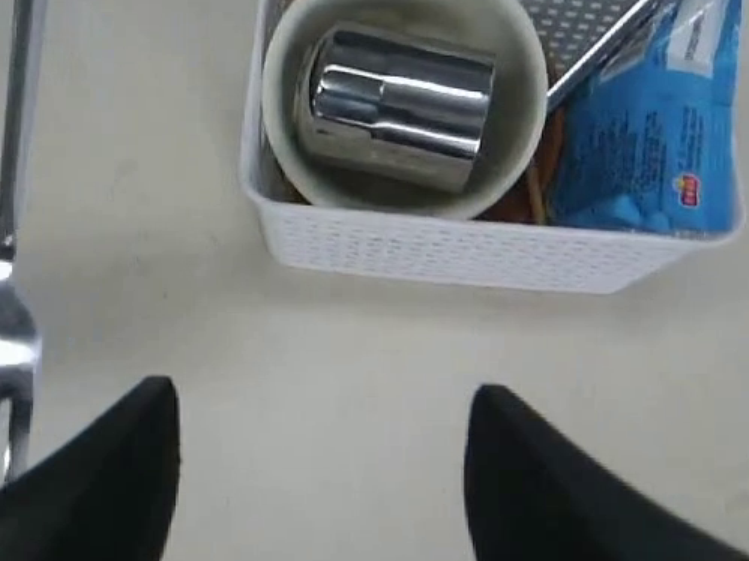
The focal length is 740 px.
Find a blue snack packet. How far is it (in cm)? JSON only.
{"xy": [647, 150], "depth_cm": 30.8}
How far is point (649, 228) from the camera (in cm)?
30.5
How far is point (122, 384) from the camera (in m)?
0.372
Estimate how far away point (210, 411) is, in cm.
36.8
